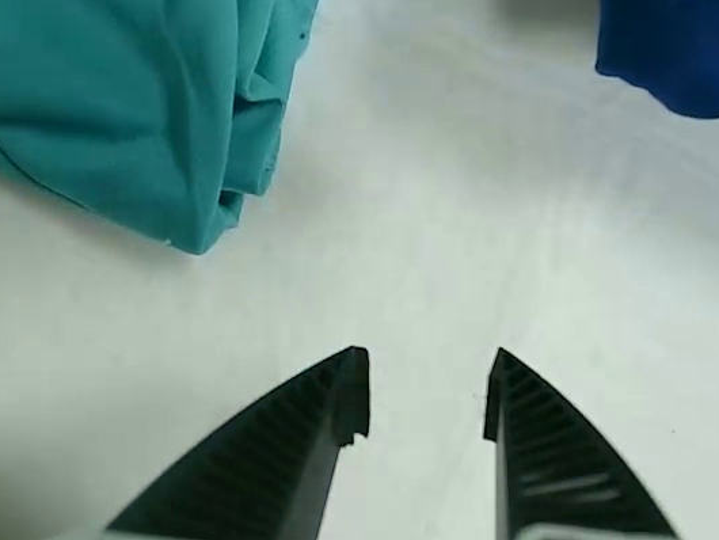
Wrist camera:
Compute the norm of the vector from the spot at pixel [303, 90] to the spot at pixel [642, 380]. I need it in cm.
14.3 centimetres.
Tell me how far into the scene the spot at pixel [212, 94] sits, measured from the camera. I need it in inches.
5.9 inches.
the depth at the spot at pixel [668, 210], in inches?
7.6 inches.
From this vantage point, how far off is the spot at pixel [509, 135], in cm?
18.6 centimetres.
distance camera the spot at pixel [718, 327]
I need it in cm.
20.0 centimetres.
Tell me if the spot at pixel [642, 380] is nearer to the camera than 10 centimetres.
No.
